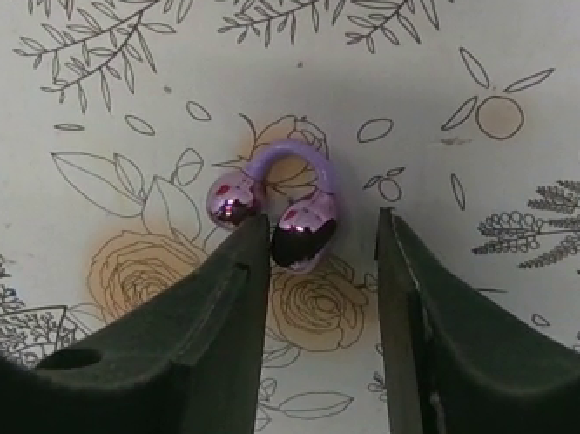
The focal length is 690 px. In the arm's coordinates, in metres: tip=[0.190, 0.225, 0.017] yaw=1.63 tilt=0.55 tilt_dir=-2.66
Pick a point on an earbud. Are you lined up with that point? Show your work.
Earbud: pixel (303, 232)
Going straight down, the gripper lands at: (323, 233)
Offset right in the picture ~ -0.003 m
Offset up in the picture ~ 0.000 m
Picture right, in the arm's axes = (cos(yaw), sin(yaw)) = (cos(1.63), sin(1.63)) = (-0.059, 0.998)
Picture up, in the arm's axes = (-sin(yaw), cos(yaw)) = (-0.998, -0.059)
Move = offset right * picture right + offset up * picture up = -0.003 * (-0.059, 0.998) + 0.000 * (-0.998, -0.059) = (0.000, -0.003) m
New position = tip + move = (0.190, 0.225) + (0.000, -0.003) = (0.190, 0.222) m
Length of the move = sqrt(0.000**2 + (-0.003)**2) = 0.003 m
Lined up (within 0.02 m)? 0.003 < 0.02, so yes
